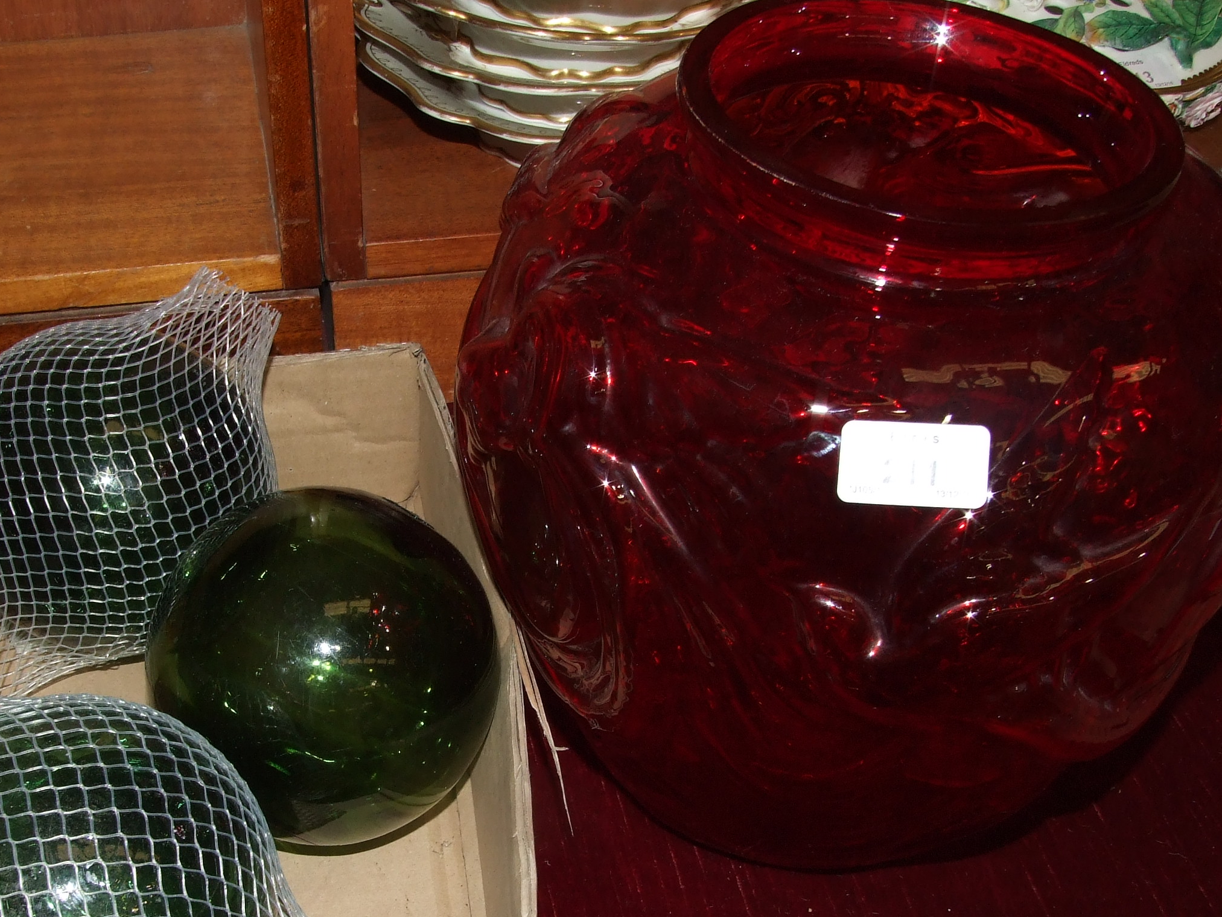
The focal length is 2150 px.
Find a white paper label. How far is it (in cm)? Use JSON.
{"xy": [915, 465], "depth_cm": 77.4}
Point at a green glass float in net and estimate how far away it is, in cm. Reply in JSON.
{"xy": [61, 884], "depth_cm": 79.9}
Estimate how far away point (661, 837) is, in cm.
101.7
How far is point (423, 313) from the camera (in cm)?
111.3
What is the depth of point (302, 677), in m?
0.86
